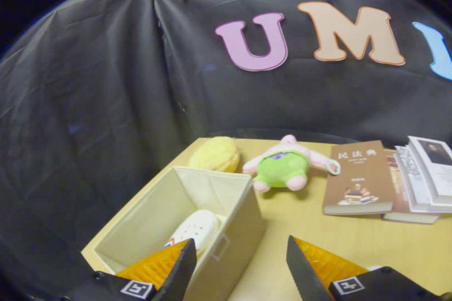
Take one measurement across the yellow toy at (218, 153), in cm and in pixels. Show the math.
True size ≈ 13.6 cm
Edges: (196, 150), (239, 156)
Size in pixels = sqrt((239 - 196)^2 + (156 - 150)^2) = 43 px
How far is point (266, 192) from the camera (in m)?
0.484
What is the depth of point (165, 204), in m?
0.371
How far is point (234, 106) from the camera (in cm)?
84.8
